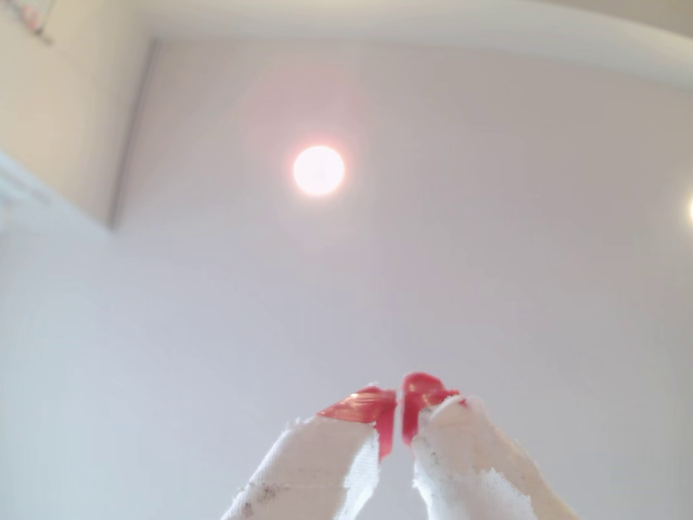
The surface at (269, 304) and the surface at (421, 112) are 48.4cm apart.
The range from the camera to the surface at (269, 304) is 108.3cm.
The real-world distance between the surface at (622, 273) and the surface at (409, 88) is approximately 57.1cm.
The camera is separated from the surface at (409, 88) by 117.4cm.
